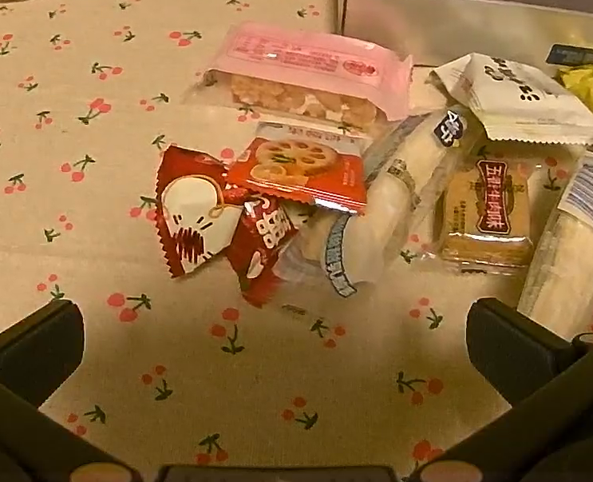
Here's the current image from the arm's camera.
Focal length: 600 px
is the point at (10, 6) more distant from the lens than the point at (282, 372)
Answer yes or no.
Yes.

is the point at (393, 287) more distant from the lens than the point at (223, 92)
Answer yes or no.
No.

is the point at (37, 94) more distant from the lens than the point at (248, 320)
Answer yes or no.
Yes.

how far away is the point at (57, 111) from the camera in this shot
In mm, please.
282

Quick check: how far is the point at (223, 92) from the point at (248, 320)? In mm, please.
122

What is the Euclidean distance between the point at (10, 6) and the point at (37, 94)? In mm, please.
92

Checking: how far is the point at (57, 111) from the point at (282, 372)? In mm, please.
175

